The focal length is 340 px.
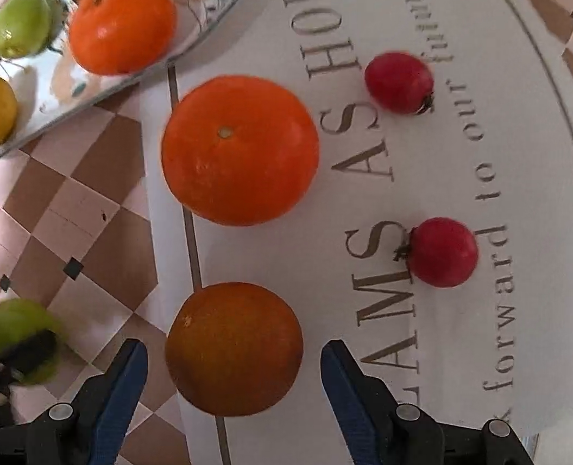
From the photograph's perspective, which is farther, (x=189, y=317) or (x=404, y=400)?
(x=404, y=400)

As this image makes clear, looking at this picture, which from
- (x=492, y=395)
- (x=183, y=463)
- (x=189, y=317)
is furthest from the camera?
(x=183, y=463)

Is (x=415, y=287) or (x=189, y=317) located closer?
(x=189, y=317)

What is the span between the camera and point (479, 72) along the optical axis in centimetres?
14.7

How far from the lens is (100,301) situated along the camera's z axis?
0.169 metres

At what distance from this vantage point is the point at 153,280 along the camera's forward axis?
16.4 centimetres

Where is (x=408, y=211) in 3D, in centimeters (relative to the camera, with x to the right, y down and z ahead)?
(5.7, -1.0, 14.8)

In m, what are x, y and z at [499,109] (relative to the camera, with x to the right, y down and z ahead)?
(0.116, -0.067, 0.144)

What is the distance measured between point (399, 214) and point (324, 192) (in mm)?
36

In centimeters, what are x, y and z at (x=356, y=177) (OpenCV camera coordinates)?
(3.3, -2.6, 15.3)

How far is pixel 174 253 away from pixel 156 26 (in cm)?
11.9

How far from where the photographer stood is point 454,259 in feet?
0.397

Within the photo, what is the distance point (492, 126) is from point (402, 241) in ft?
0.267

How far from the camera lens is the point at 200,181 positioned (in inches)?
4.64

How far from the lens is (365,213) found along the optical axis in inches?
5.95

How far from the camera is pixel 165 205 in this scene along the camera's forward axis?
16.6 centimetres

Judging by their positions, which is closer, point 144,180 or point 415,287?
point 415,287

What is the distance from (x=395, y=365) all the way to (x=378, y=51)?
157 millimetres

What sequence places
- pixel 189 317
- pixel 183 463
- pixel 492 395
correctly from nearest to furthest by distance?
pixel 189 317, pixel 492 395, pixel 183 463

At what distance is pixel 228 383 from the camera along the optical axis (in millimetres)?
106

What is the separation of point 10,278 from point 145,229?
5.19 inches

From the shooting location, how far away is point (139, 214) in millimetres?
169

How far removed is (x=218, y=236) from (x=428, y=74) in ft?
0.414
